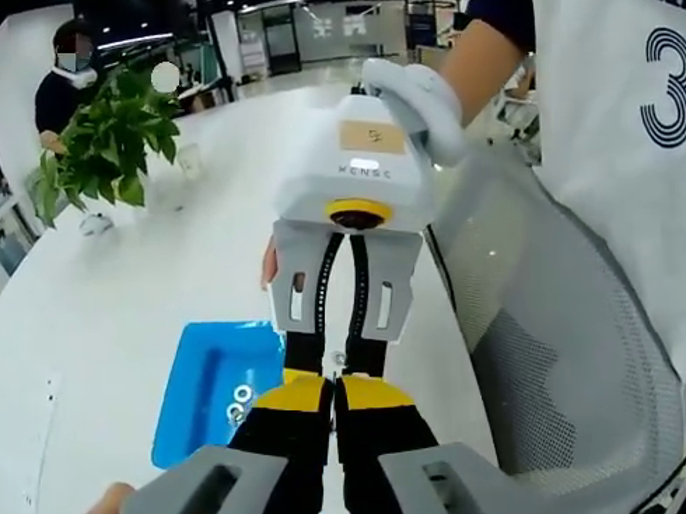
* **point (245, 384) z distance from camera:** 0.29 m
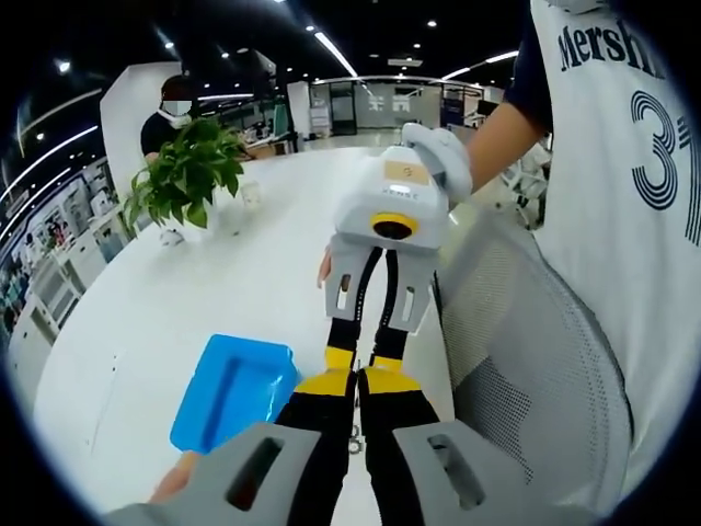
* **point (427, 83) z distance from camera:** 4.26 m
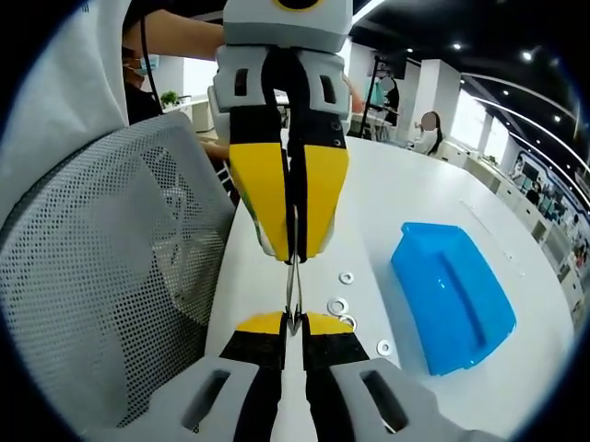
* **point (259, 196) z distance from camera:** 0.07 m
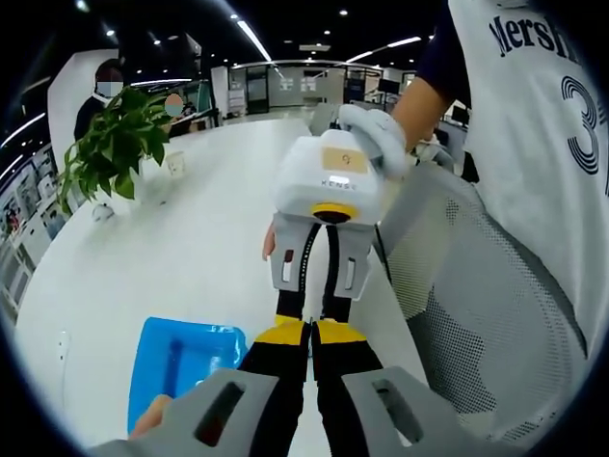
* **point (332, 229) z distance from camera:** 0.16 m
